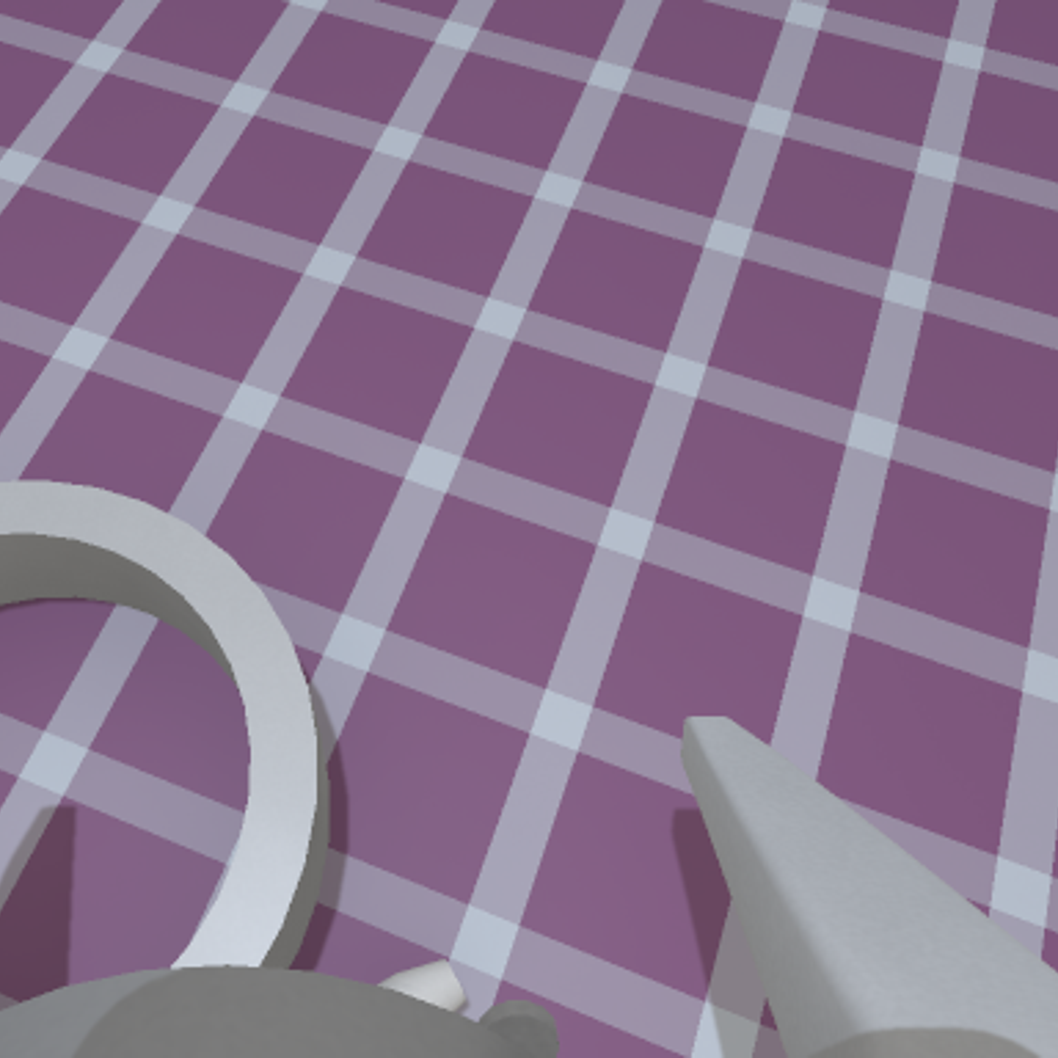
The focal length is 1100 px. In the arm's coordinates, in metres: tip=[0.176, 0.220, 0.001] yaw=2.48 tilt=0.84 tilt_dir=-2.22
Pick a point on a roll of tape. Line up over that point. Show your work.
Roll of tape: at (15, 557)
Where the gripper would land if lowered vertically: (343, 804)
Gap right in the picture ≈ -0.053 m
Gap up in the picture ≈ 0.034 m
Picture right, in the arm's axes = (cos(yaw), sin(yaw)) = (cos(2.48), sin(2.48)) = (-0.789, 0.614)
Picture up, in the arm's axes = (-sin(yaw), cos(yaw)) = (-0.614, -0.789)
Move = gap right * picture right + gap up * picture up = -0.053 * (-0.789, 0.614) + 0.034 * (-0.614, -0.789) = (0.021, -0.059) m
Goal = tip + move = (0.176, 0.220) + (0.021, -0.059) = (0.197, 0.161) m
Distance to move = sqrt(0.021^2 + (-0.059)^2) = 0.063 m
Already lined up (within 0.02 m)? 0.063 >= 0.02, so no
